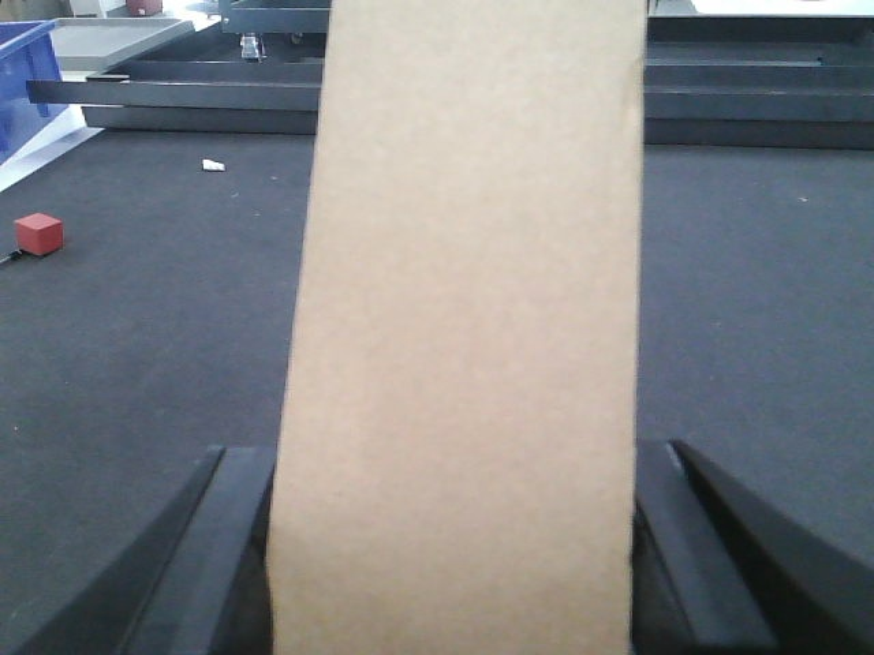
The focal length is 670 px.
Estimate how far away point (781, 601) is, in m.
0.07
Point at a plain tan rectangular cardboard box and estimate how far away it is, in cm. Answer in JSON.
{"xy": [454, 494], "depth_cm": 8.8}
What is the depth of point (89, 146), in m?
1.14
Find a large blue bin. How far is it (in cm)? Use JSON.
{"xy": [25, 41], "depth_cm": 115.3}
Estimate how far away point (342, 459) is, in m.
0.09
